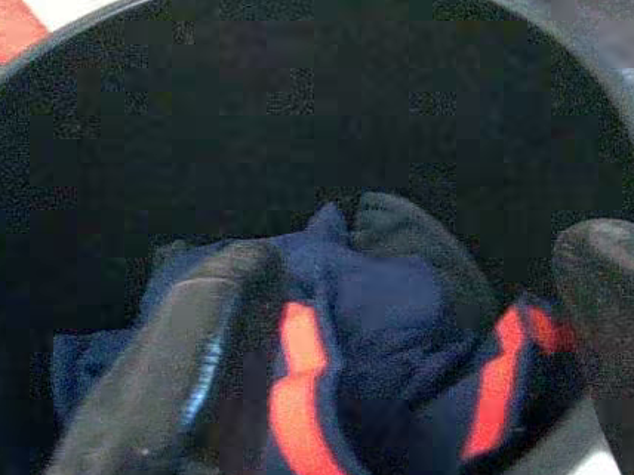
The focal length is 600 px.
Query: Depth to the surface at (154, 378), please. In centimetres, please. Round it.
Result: 6
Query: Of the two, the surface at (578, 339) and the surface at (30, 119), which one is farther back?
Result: surface at (30, 119)
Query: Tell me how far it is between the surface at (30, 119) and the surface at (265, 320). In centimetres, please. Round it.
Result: 27
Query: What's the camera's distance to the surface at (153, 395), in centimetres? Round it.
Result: 6
